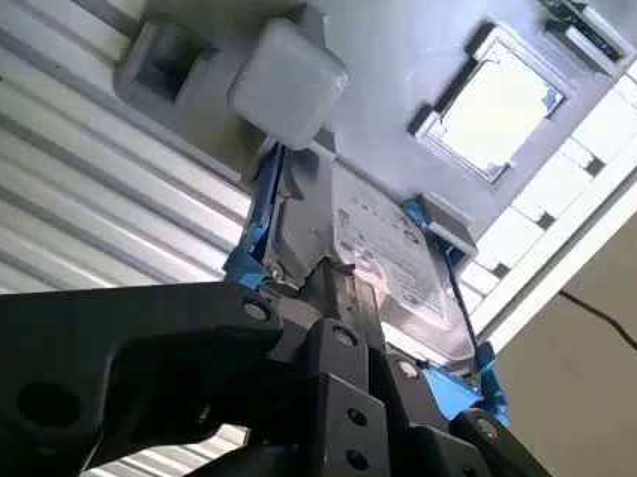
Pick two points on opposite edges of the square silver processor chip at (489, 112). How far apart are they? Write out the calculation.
Actual size ~ 4.3 cm
Edges: (461, 89), (525, 141)
Size in the image = sqrt((525 - 461)**2 + (141 - 89)**2) = 82 px
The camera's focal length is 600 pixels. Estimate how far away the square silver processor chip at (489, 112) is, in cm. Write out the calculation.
Depth = focal length * actual size / size in the image = 600 * 4.3 / 82 = 31.5 cm
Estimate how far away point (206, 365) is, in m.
0.100
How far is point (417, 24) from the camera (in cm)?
28.8
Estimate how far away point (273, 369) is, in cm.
11.2
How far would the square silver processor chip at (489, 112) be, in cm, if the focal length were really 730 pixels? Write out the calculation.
Depth = focal length * actual size / size in the image = 730 * 4.3 / 82 = 38.3 cm
